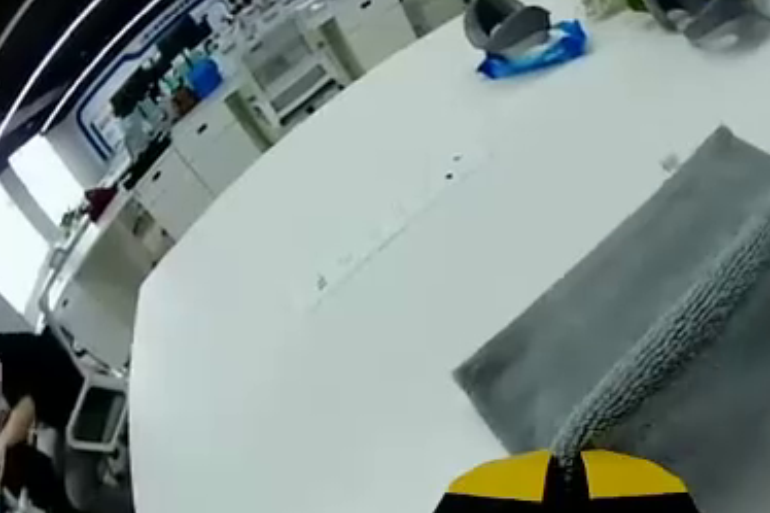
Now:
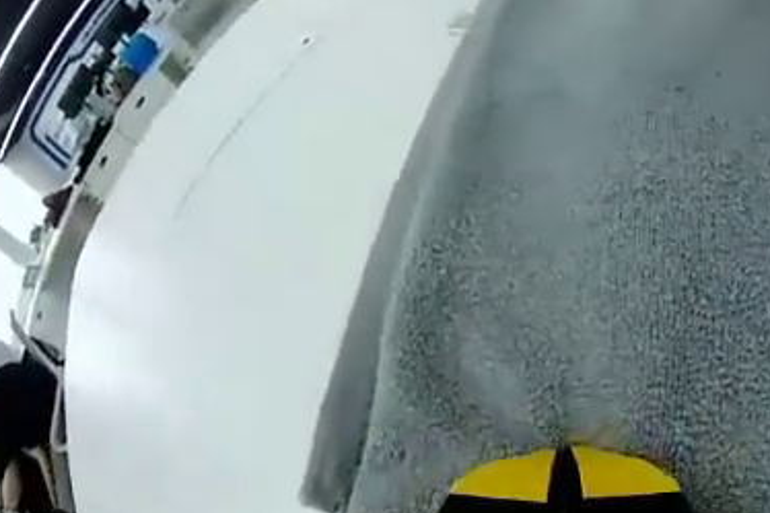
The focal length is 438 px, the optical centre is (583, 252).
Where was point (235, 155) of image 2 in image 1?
[395, 276]
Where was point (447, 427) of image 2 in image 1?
out of view
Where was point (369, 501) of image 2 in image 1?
out of view
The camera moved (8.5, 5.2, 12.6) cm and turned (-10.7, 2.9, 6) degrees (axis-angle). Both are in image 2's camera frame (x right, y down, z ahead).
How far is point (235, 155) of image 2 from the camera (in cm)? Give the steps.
Same point in image 1: (395, 276)
Lens distortion: too large to triangulate
Estimated depth ≈ 28.1 cm
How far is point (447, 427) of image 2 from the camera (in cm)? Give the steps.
Same point in image 1: out of view, so can't triangulate
Estimated depth ≈ 11.9 cm
